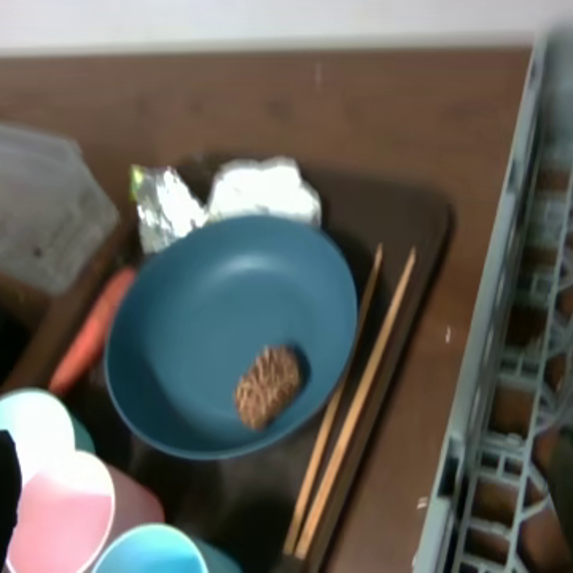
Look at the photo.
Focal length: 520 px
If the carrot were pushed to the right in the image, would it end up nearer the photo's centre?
Yes
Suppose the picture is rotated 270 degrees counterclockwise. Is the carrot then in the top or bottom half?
Top
